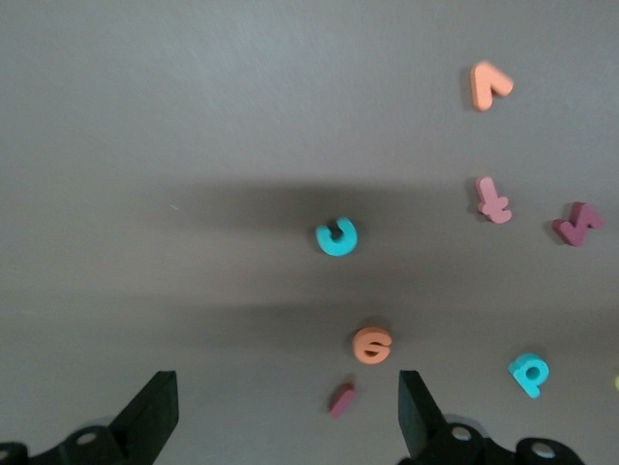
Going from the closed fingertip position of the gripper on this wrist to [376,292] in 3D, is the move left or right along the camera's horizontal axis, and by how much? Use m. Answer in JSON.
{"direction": "right", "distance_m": 0.054}

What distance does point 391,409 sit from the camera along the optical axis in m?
0.285

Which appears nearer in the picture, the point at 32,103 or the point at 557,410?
the point at 32,103

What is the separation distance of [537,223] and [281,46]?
198mm

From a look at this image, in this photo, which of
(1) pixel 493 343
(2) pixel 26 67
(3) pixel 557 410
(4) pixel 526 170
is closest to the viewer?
(2) pixel 26 67

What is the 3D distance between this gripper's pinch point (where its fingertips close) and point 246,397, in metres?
0.129

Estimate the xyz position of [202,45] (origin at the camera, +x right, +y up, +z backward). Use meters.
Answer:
(-0.062, 0.107, -0.209)

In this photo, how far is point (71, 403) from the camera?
268mm

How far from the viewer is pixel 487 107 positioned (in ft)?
0.720

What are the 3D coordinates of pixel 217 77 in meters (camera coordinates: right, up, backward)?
(-0.055, 0.091, -0.214)

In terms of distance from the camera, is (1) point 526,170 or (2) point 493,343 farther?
(2) point 493,343

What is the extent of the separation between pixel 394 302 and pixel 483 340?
76 mm

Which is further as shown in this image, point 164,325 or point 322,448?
point 322,448

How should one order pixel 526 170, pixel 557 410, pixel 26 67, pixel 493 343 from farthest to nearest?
pixel 557 410, pixel 493 343, pixel 526 170, pixel 26 67

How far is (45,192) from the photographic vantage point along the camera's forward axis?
226mm

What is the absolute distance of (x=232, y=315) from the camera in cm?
25.5

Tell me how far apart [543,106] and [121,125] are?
10.00 inches

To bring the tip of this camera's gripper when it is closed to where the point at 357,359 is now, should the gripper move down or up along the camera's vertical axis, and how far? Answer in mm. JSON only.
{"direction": "down", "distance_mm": 27}

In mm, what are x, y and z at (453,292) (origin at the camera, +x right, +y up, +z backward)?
(98, -38, -260)

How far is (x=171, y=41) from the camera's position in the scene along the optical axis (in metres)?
0.207

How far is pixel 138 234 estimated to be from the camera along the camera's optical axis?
236 millimetres

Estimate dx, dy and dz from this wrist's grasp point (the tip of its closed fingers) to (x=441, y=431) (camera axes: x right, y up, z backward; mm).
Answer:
(47, 6, 57)

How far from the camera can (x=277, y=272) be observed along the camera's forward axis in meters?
0.249

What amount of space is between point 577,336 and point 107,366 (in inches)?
13.47

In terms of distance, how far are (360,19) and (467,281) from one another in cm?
17.9

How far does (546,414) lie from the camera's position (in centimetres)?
29.5

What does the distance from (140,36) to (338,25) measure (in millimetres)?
110
